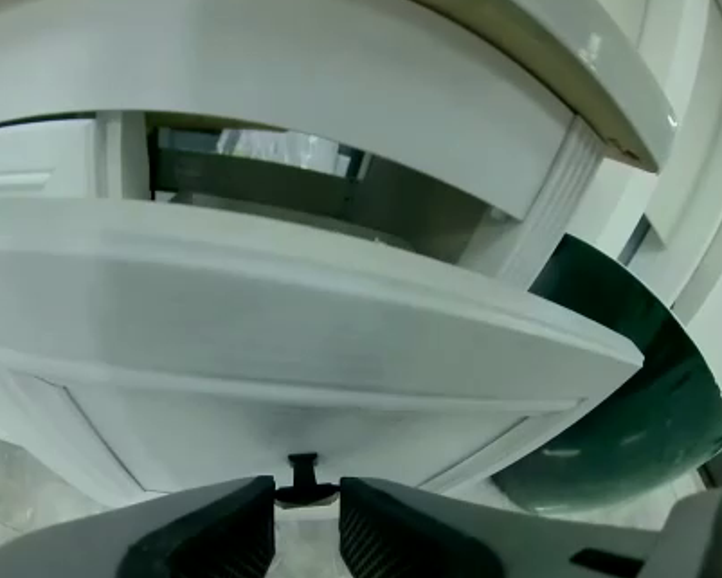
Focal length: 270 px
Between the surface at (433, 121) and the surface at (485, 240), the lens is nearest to the surface at (433, 121).
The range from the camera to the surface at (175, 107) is 12.0 centimeters.
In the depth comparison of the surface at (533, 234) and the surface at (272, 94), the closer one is the surface at (272, 94).
